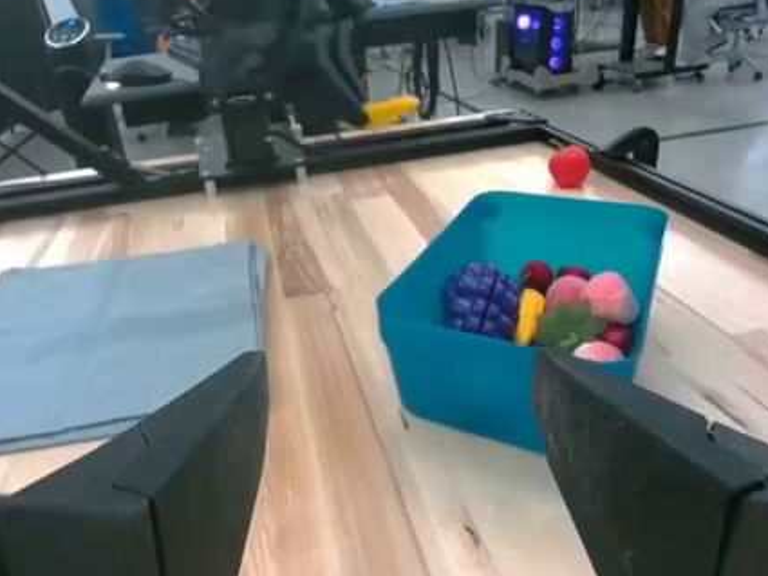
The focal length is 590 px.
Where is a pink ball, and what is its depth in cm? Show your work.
Position in the image: (609, 297)
Opposite edges: (597, 275), (624, 324)
Size in the image = √((624 − 597)² + (324 − 275)²) = 56 px
True size ≈ 3.3 cm
Depth = focal length × true size / size in the image = 590 × 3.3 / 56 = 34.8 cm
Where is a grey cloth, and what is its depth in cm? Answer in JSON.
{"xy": [87, 340], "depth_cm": 41.4}
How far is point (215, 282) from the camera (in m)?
0.474
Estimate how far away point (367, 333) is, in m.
0.400
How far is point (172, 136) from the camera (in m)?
1.038
